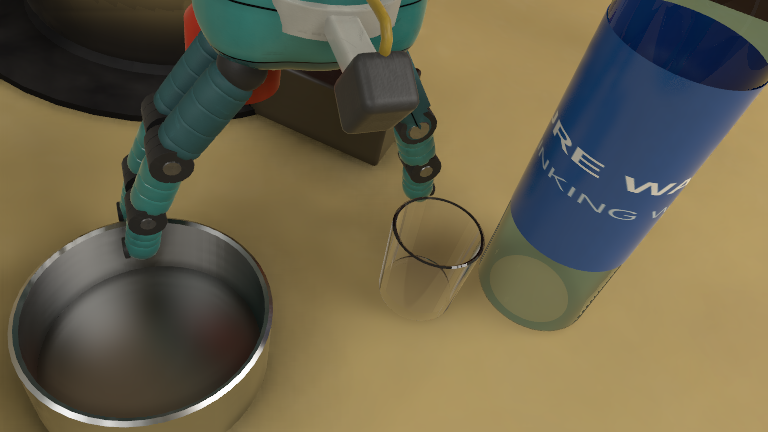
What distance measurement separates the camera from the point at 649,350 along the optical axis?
33.9 cm

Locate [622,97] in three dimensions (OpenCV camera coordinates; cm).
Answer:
(9.2, -4.6, 22.7)

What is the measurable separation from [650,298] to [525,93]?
21.0cm

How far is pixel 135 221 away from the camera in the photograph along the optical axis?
25.1 centimetres

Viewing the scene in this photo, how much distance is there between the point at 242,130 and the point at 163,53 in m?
0.076

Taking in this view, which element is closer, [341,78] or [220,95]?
[341,78]

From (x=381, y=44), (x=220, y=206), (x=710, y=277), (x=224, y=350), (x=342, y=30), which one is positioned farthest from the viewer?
(x=710, y=277)

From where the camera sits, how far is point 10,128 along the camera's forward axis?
14.00 inches

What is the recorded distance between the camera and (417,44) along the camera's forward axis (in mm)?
519

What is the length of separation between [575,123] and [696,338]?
0.185m

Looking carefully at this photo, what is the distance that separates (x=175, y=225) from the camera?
28.5 cm

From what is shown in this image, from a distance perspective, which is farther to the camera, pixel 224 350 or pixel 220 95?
pixel 224 350

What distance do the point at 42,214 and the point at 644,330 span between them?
0.346 m

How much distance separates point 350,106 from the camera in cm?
17.4

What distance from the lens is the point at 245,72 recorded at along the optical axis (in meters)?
0.216

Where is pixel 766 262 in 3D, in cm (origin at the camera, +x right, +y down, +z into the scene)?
(26.8, 3.3, 41.3)

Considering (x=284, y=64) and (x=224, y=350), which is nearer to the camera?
(x=284, y=64)

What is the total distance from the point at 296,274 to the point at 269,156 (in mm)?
96

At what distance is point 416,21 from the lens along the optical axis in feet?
0.750

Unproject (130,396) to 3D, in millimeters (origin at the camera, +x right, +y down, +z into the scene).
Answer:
(-111, 79, 258)

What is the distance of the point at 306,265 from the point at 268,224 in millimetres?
36

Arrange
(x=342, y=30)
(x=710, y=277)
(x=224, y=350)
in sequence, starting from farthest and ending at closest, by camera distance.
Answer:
(x=710, y=277) → (x=224, y=350) → (x=342, y=30)

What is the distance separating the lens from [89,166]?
34.8 cm
